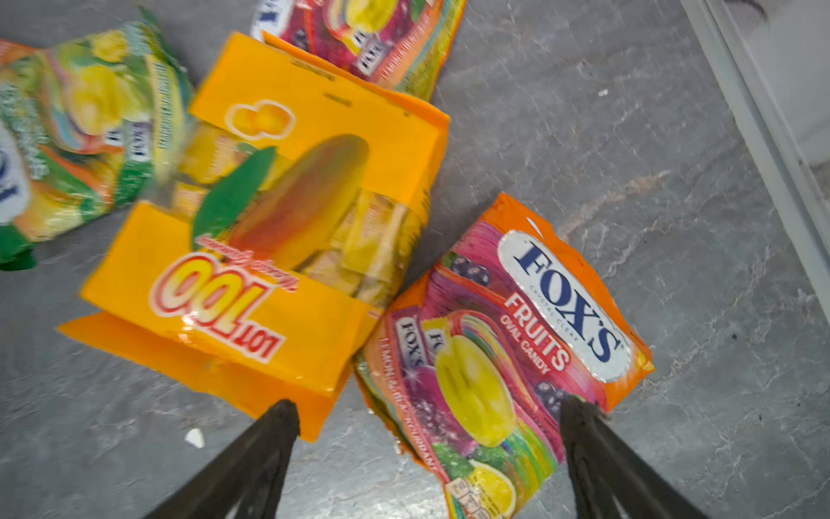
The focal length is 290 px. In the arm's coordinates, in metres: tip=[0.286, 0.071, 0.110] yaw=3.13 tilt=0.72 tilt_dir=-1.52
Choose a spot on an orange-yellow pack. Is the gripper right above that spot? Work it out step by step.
Orange-yellow pack: at (243, 285)
Where the gripper would land: (428, 386)
Error right in the picture ≈ -0.090 m
Error up in the picture ≈ 0.045 m
Picture right, in the arm's axes = (cos(yaw), sin(yaw)) = (cos(3.13), sin(3.13)) = (-1.000, 0.012)
Picture up, in the arm's axes = (-sin(yaw), cos(yaw)) = (-0.012, -1.000)
Move = error right · picture right + error up · picture up = -0.090 · (-1.000, 0.012) + 0.045 · (-0.012, -1.000) = (0.089, -0.046) m
Goal = tip + move = (0.286, 0.071) + (0.089, -0.046) = (0.375, 0.025) m
Length of the move = √(0.089² + (-0.046)²) = 0.100 m
Lined up (within 0.02 m)? 0.100 ≥ 0.02, so no
